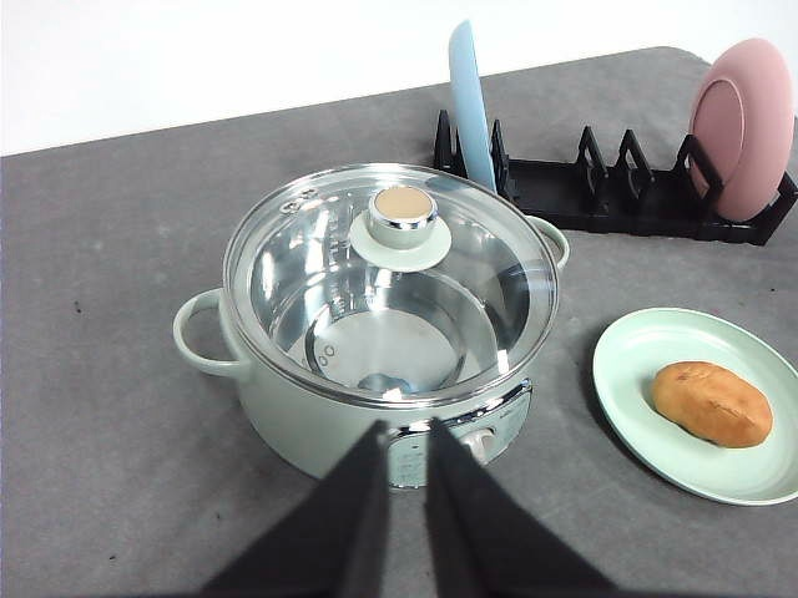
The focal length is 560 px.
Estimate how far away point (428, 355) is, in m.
0.497
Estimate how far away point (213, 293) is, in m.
0.404
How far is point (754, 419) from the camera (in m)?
0.458
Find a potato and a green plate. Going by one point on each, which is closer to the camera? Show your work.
Potato: pixel (711, 404), depth ≈ 47.0 cm
Green plate: pixel (624, 373), depth ≈ 54.4 cm
Depths: 47.0 < 54.4
Answer: potato
